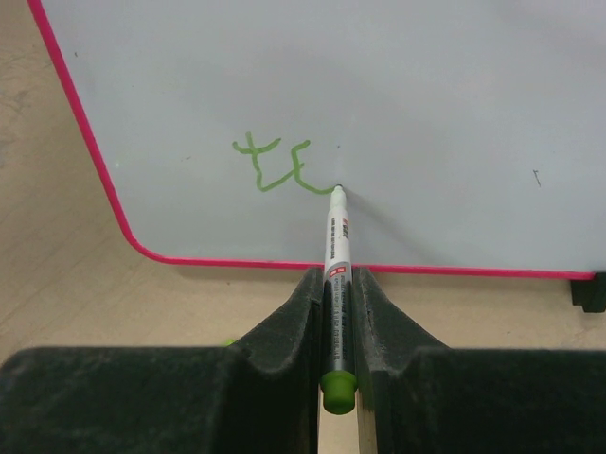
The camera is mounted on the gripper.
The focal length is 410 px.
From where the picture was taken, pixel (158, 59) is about 19.7 cm away.
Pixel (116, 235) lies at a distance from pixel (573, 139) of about 30.0 cm.
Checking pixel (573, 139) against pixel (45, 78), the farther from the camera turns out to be pixel (45, 78).
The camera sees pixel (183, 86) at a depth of 20.3 cm.
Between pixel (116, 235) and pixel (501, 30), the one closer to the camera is pixel (501, 30).
